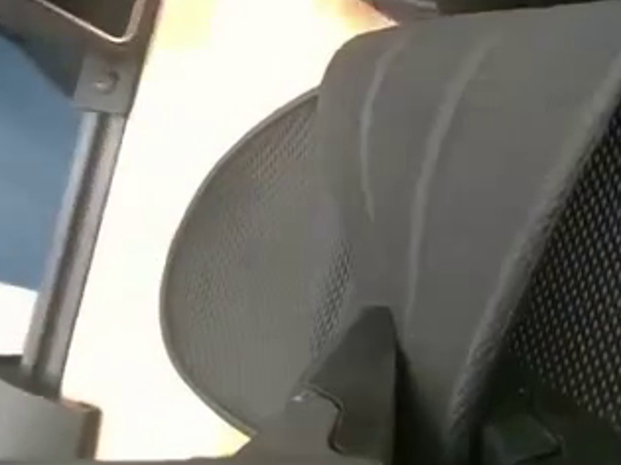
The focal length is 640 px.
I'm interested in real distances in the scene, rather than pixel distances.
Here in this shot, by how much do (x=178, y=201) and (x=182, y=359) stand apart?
5.8 centimetres

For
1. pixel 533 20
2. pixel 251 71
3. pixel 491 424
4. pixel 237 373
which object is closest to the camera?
pixel 491 424

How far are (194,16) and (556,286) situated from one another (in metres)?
0.147

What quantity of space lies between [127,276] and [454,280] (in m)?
0.138

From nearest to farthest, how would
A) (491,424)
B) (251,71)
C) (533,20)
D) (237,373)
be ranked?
(491,424) → (533,20) → (237,373) → (251,71)

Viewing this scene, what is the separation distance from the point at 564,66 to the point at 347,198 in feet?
0.168

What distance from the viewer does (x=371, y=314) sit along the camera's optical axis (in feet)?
0.333

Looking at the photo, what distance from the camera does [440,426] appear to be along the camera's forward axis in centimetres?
7.7

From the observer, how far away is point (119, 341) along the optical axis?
0.198 m

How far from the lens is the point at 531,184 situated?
7.7 centimetres

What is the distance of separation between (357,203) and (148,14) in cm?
12.3

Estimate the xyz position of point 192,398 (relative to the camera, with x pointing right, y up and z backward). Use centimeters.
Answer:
(-3.3, -4.7, -18.3)

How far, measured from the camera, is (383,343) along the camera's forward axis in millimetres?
88

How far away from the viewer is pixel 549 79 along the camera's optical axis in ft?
0.273

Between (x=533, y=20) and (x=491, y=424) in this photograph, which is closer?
(x=491, y=424)

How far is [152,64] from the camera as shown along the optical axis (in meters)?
0.211

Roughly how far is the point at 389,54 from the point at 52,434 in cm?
14.8

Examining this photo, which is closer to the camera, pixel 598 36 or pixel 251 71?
pixel 598 36

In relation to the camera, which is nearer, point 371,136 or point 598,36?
point 598,36

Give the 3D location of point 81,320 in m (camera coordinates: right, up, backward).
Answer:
(-0.071, -0.027, -0.205)

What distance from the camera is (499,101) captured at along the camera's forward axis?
8.9 centimetres

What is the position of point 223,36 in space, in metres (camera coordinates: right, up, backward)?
(-0.027, 0.061, -0.201)

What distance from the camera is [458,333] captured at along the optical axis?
0.262ft
